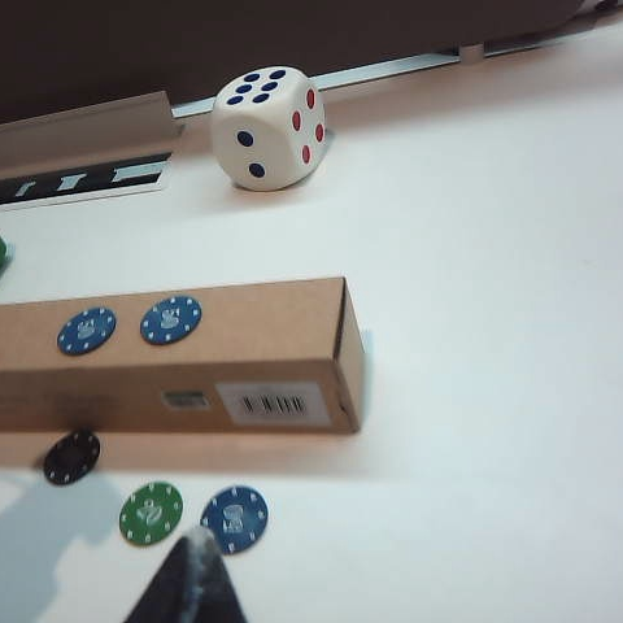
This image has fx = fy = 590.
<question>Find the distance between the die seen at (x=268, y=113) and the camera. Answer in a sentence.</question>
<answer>From where the picture was taken, the die seen at (x=268, y=113) is about 49.6 centimeters away.</answer>
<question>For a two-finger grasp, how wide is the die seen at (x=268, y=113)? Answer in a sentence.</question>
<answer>The die seen at (x=268, y=113) is approximately 10.5 centimeters in width.</answer>
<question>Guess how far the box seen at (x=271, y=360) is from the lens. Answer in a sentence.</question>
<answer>Relative to the camera, the box seen at (x=271, y=360) sits at a depth of 31.1 centimeters.</answer>
